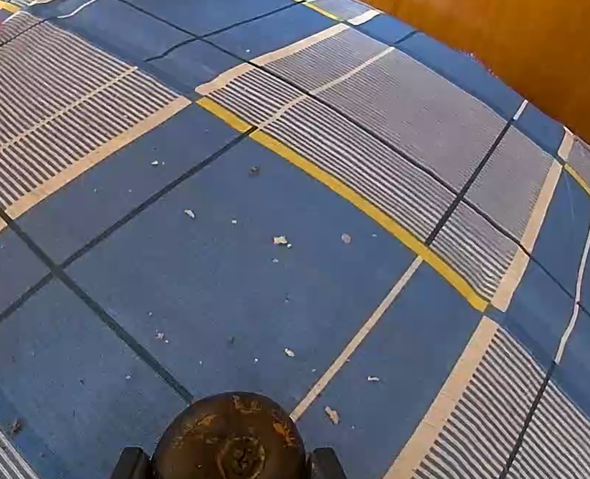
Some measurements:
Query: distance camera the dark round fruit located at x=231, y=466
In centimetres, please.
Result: about 9.7 cm
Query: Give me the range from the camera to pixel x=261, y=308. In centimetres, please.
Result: about 15.2 cm
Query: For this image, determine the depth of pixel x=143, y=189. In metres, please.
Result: about 0.173 m
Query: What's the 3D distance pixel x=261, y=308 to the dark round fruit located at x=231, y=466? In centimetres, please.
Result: about 6.3 cm
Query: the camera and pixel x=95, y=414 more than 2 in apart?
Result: yes
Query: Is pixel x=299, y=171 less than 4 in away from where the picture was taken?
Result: no
